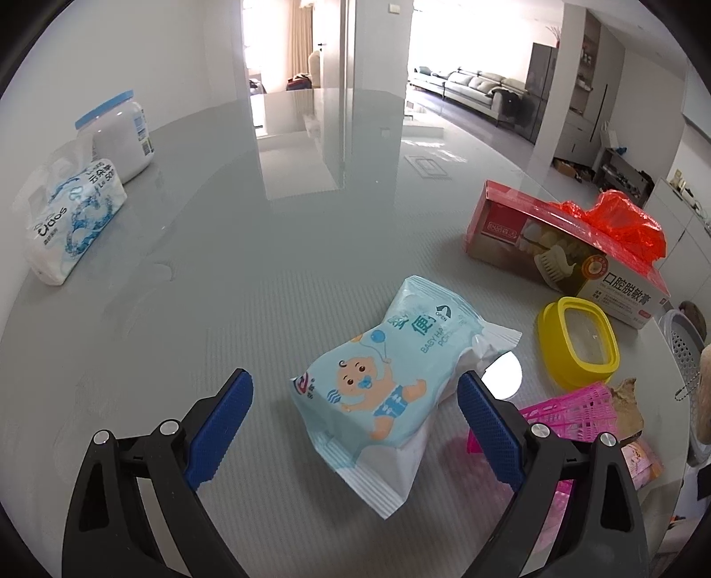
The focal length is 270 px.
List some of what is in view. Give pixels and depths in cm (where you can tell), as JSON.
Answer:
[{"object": "blue lid", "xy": [104, 109]}, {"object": "tissue pack", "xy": [71, 222]}, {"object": "grey table", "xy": [222, 267], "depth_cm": 18.6}, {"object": "yellow lid ring", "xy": [578, 343]}, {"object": "brown paper scrap", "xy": [627, 400]}]

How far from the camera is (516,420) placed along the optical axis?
0.071 metres

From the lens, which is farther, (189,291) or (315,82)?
(315,82)

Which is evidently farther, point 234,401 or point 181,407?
point 181,407

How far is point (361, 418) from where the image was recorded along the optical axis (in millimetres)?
94

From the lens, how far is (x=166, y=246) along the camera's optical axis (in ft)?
0.662

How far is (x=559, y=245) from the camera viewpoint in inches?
6.06

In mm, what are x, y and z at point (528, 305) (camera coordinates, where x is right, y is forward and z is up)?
(127, 172, -6)

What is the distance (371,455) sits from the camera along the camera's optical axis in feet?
0.291

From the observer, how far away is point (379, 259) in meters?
0.195

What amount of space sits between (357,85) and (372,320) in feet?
7.079

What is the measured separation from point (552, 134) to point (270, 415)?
3.820 meters

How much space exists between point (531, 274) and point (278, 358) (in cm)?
19.2

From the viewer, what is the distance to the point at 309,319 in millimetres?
161

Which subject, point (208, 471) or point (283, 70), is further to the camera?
point (283, 70)

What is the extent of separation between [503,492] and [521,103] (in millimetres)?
4812

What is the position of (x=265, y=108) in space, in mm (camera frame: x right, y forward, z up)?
(-224, 532, 472)

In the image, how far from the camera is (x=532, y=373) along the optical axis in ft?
0.457
